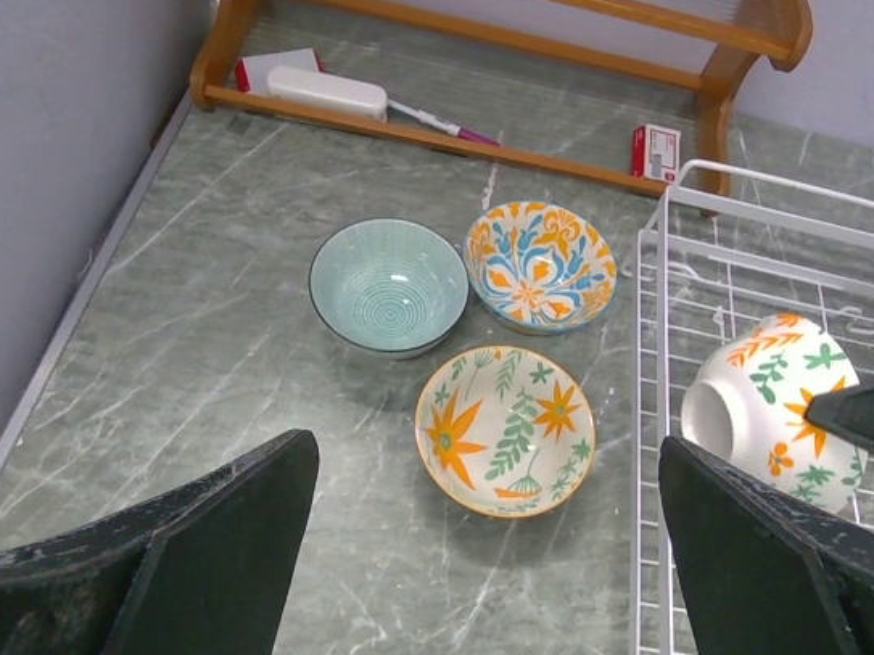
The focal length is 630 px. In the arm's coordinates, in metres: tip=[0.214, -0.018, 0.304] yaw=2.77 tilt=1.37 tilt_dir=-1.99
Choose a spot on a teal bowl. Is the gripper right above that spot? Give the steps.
Teal bowl: pixel (387, 277)
Going straight down, the gripper lands at: (407, 607)
Gap right in the image ≈ -0.033 m
Gap up in the image ≈ 0.229 m
Image right, in the arm's axes = (cos(yaw), sin(yaw)) = (cos(2.77), sin(2.77)) = (-0.932, 0.363)
Image up, in the arm's axes = (-sin(yaw), cos(yaw)) = (-0.363, -0.932)
Move = gap right × image right + gap up × image up = -0.033 × (-0.932, 0.363) + 0.229 × (-0.363, -0.932) = (-0.052, -0.225) m
New position = tip + move = (0.214, -0.018) + (-0.052, -0.225) = (0.162, -0.243) m
Distance to move = √((-0.052)² + (-0.225)²) = 0.231 m
Lined up (within 0.02 m)? 0.231 ≥ 0.02, so no
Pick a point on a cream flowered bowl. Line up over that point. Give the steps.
Cream flowered bowl: pixel (504, 433)
Going straight down, the gripper lands at: (407, 607)
Gap right in the image ≈ 0.061 m
Gap up in the image ≈ 0.121 m
Image right, in the arm's axes = (cos(yaw), sin(yaw)) = (cos(2.77), sin(2.77)) = (-0.932, 0.363)
Image up, in the arm's axes = (-sin(yaw), cos(yaw)) = (-0.363, -0.932)
Move = gap right × image right + gap up × image up = 0.061 × (-0.932, 0.363) + 0.121 × (-0.363, -0.932) = (-0.101, -0.091) m
New position = tip + move = (0.214, -0.018) + (-0.101, -0.091) = (0.113, -0.109) m
Distance to move = √((-0.101)² + (-0.091)²) = 0.136 m
Lined up already (within 0.02 m)? 0.136 ≥ 0.02, so no
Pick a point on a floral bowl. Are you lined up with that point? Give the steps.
Floral bowl: pixel (541, 264)
Going straight down, the gripper lands at: (407, 607)
Gap right in the image ≈ 0.093 m
Gap up in the image ≈ 0.274 m
Image right, in the arm's axes = (cos(yaw), sin(yaw)) = (cos(2.77), sin(2.77)) = (-0.932, 0.363)
Image up, in the arm's axes = (-sin(yaw), cos(yaw)) = (-0.363, -0.932)
Move = gap right × image right + gap up × image up = 0.093 × (-0.932, 0.363) + 0.274 × (-0.363, -0.932) = (-0.186, -0.222) m
New position = tip + move = (0.214, -0.018) + (-0.186, -0.222) = (0.028, -0.240) m
Distance to move = √((-0.186)² + (-0.222)²) = 0.290 m
Lined up (within 0.02 m)? 0.290 ≥ 0.02, so no
